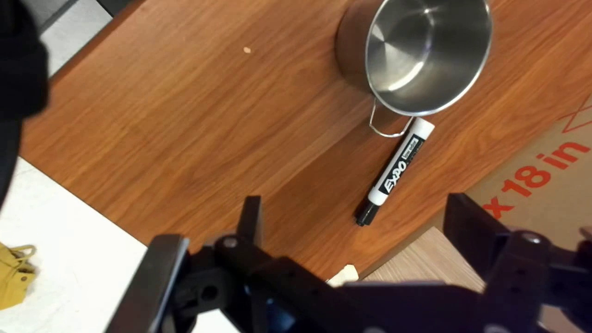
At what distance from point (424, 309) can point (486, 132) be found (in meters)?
0.317

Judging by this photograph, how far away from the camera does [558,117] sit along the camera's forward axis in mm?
360

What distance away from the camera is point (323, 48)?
282mm

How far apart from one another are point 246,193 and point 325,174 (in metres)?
0.077

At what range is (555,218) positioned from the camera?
315mm

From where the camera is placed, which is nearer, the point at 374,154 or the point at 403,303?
the point at 403,303

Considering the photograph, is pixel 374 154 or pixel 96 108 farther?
pixel 374 154

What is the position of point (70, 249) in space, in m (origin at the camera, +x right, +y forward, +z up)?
(-0.693, 1.042, -0.253)

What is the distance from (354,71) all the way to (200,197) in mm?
173

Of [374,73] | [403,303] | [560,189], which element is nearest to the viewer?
[403,303]

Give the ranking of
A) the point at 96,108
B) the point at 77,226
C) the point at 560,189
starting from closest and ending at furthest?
1. the point at 96,108
2. the point at 560,189
3. the point at 77,226

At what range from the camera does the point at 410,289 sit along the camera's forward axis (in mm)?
90

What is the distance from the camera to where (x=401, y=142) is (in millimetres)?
330

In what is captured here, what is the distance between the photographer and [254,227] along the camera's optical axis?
0.417ft

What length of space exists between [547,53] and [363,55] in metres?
0.220

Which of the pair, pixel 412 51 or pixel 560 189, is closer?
pixel 412 51

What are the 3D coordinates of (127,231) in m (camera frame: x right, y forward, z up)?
(-0.152, 0.307, -0.059)

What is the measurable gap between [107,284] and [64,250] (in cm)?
18.1

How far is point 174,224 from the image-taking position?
31.4cm

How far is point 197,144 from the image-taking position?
29.0 centimetres

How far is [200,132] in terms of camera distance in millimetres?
286

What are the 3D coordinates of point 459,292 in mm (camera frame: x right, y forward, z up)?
(43, 89, -33)

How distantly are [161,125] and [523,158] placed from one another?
0.367m
